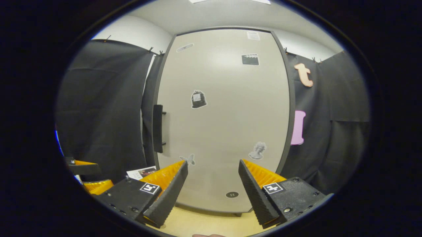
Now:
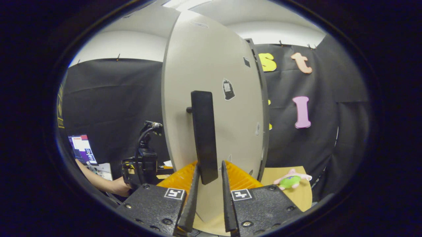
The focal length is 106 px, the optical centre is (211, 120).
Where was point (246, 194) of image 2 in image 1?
on the gripper
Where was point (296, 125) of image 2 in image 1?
[291, 142]
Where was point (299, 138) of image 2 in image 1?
[291, 155]
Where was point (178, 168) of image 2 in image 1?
moved
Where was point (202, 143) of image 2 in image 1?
moved
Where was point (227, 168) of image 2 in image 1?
moved
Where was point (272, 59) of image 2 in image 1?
hidden
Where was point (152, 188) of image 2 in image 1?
on the gripper
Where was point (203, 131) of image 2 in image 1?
moved
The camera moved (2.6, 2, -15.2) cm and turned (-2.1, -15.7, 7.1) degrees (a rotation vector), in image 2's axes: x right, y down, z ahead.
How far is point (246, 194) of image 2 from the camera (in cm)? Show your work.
Same point in image 1: it moves with the camera, so can't triangulate
Depth: about 5.8 cm
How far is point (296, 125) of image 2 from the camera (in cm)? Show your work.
Same point in image 1: (291, 142)
Lens distortion: too large to triangulate
Depth: about 44.8 cm
